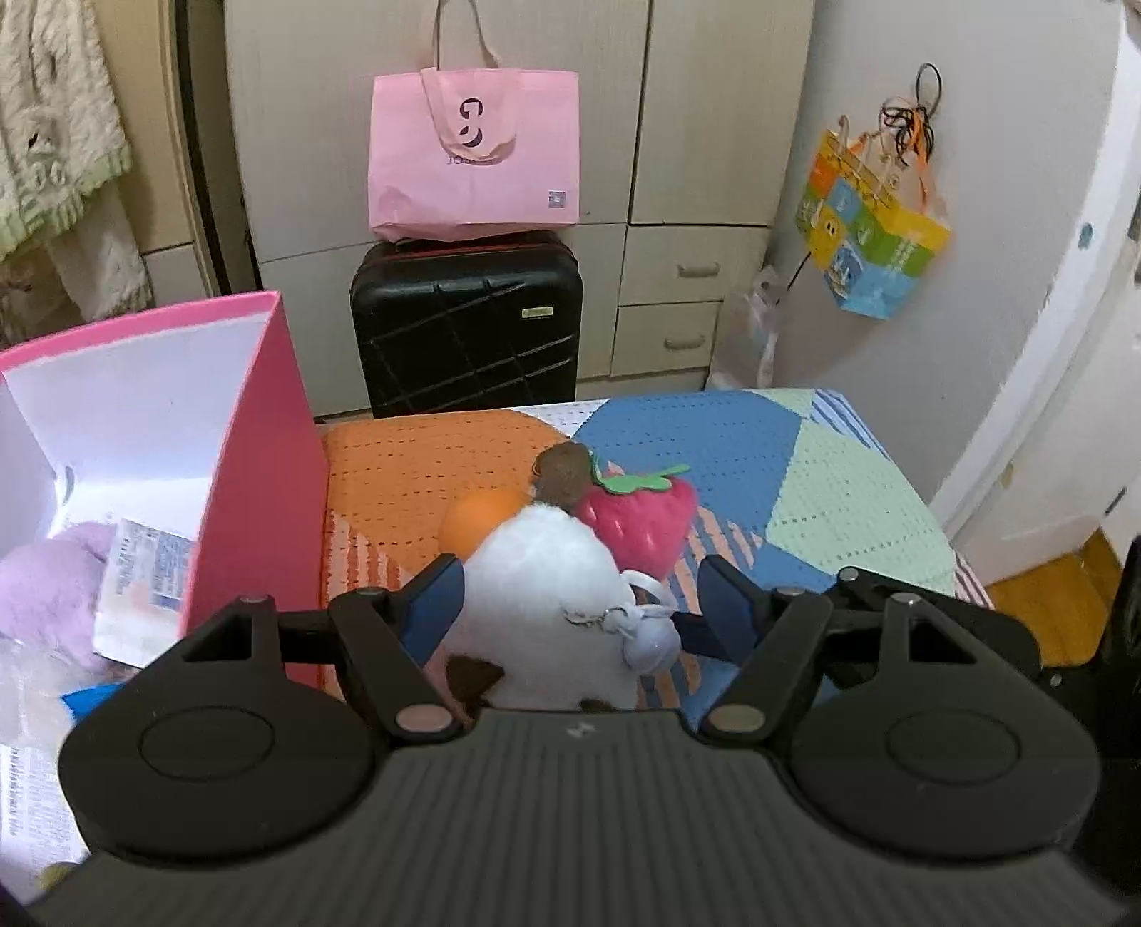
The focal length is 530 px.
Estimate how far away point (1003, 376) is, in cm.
53.8
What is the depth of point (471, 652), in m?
0.153
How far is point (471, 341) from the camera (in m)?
0.771
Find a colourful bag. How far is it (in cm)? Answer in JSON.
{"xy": [870, 237], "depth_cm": 63.3}
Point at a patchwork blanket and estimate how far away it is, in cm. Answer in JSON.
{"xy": [713, 441], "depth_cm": 31.5}
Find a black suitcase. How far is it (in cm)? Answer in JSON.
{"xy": [468, 329], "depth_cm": 75.9}
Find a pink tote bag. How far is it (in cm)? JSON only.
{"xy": [475, 151], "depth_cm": 68.0}
